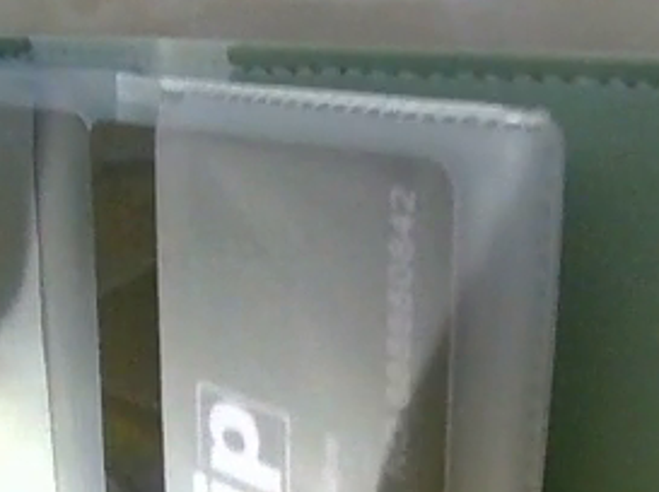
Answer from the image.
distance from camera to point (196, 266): 0.105 meters
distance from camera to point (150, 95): 0.107 meters
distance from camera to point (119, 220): 0.114 meters
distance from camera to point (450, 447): 0.086 meters
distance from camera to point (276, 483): 0.102 meters
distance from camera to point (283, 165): 0.094 meters
